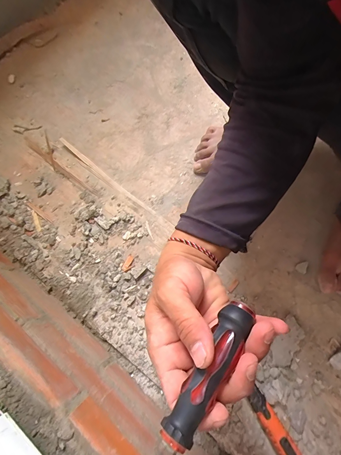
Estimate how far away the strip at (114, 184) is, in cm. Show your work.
Edges: (59, 139), (171, 227)
Actual span: about 30.0 cm
Span in the image = sqrt((171 - 59)^2 + (227 - 139)^2) = 142 px
Focal length: about 260 px
Depth = focal length * actual span / span in the image = 260 * 30.0 / 142 = 54.9 cm
